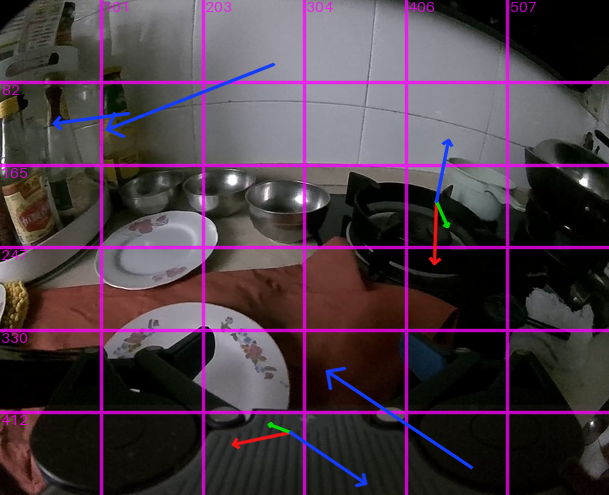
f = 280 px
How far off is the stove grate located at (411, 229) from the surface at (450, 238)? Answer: around 2.3 inches
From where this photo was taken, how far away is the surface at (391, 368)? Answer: around 7.8 inches
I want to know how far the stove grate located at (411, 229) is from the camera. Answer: around 15.0 inches
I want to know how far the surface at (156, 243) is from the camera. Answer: around 13.7 inches
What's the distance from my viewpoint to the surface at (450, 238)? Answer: around 14.3 inches
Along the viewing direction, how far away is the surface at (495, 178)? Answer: around 20.7 inches
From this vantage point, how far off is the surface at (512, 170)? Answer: around 24.1 inches
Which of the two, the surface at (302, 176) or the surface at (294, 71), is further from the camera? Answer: the surface at (302, 176)
